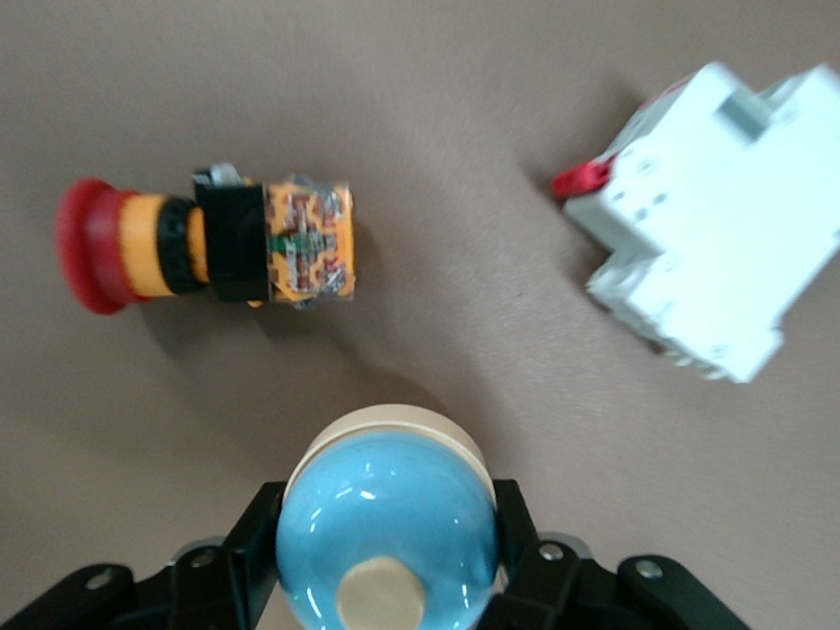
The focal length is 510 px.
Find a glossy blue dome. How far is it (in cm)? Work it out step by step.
Pixel: (381, 505)
Edges: (280, 517), (495, 517)
Size in pixels = 495 - 280 = 215 px
Actual size ≈ 5.4 cm
Depth = focal length · actual size / size in pixels = 510 · 5.4 / 215 = 12.8 cm
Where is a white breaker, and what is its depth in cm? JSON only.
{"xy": [717, 225], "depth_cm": 13.5}
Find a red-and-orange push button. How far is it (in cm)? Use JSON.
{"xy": [210, 247], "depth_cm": 13.6}
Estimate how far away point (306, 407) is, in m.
0.174
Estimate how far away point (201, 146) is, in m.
0.161
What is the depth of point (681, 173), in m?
0.133
